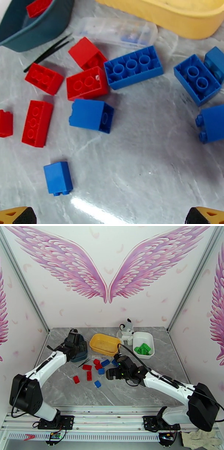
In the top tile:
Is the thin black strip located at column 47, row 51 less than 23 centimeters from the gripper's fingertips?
Nope
